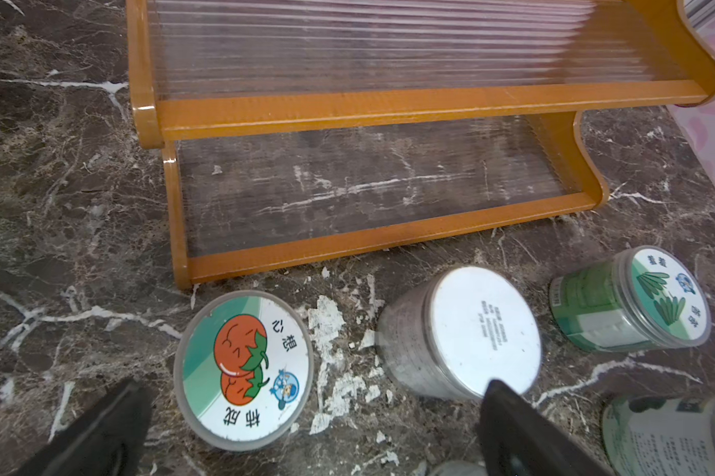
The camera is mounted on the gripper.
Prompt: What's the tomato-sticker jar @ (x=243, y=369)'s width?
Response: 8.1 centimetres.

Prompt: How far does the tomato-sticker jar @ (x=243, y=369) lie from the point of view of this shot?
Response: 20.5 centimetres.

